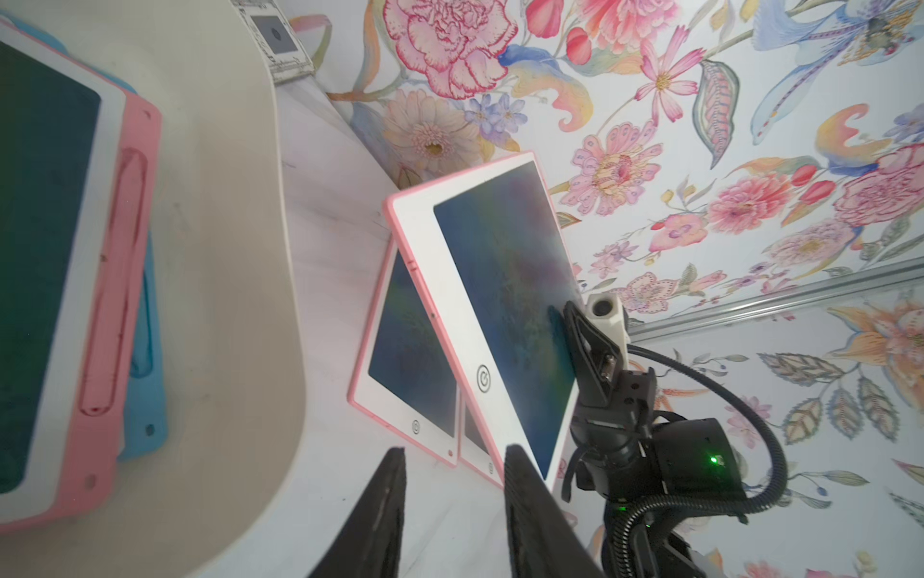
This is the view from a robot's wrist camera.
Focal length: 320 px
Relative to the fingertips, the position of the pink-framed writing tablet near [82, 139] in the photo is higher.
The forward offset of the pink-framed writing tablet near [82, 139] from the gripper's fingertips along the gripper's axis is 9.5 cm.
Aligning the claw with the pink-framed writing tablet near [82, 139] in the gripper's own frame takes 17.0 cm left and 7.6 cm up.
